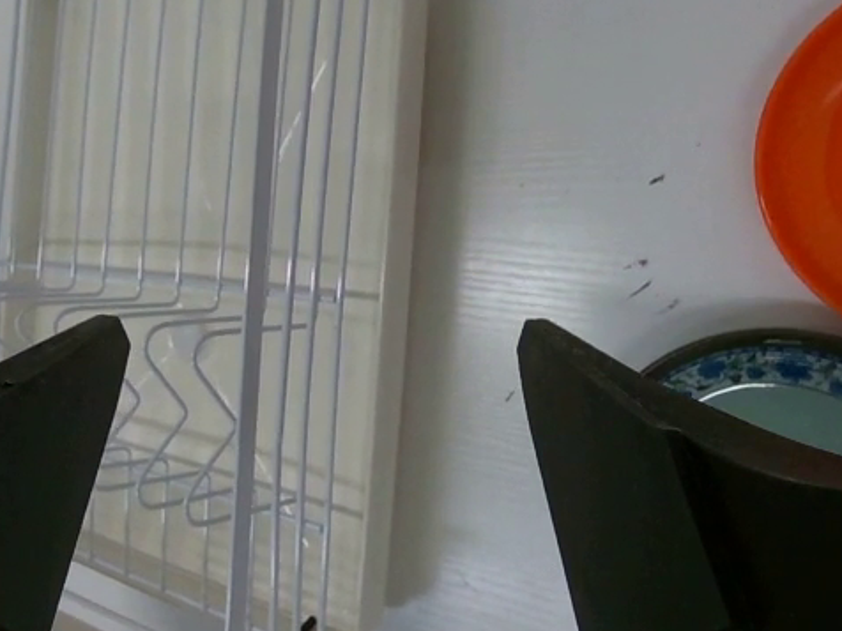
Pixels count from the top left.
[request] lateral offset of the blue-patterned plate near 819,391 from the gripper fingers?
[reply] 19.1 centimeters right
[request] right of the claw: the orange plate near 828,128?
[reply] yes
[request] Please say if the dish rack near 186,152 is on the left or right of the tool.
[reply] left
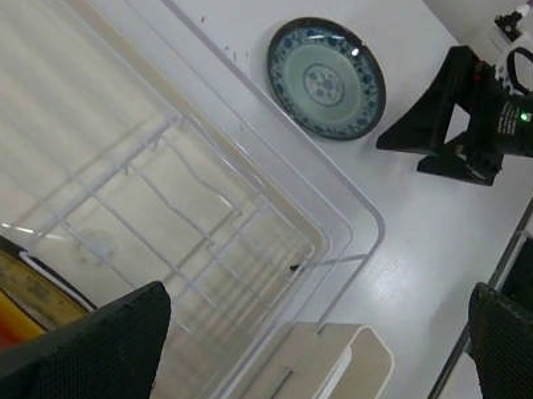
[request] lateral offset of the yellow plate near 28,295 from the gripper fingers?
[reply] 16.3 centimeters left
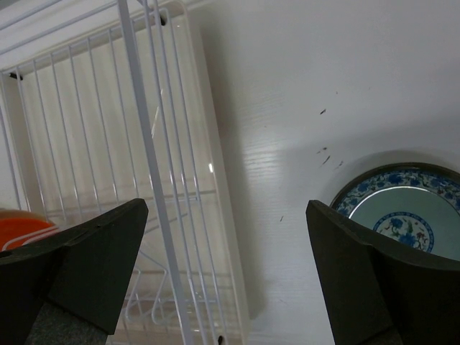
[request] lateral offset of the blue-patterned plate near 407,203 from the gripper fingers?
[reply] 16.8 centimeters right
